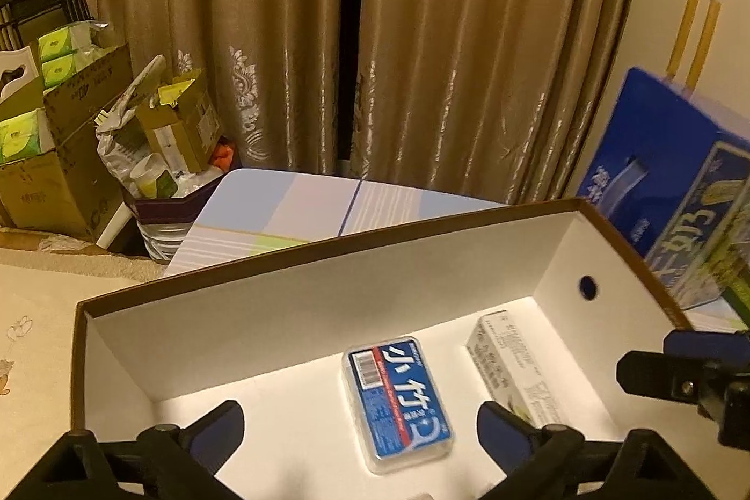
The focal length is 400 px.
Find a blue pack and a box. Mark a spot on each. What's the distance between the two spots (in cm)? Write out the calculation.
Blue pack: pixel (396, 405), depth: about 24.3 cm
Box: pixel (184, 131), depth: about 71.1 cm
Difference across the image: about 57.5 cm
Depth difference = 71.1 - 24.3 = 46.8 cm
Total distance = sqrt(difference across the image^2 + depth difference^2) = sqrt(57.5^2 + 46.8^2) = 74.1 cm
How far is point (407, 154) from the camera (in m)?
1.339
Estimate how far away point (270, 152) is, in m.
1.433
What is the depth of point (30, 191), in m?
0.666
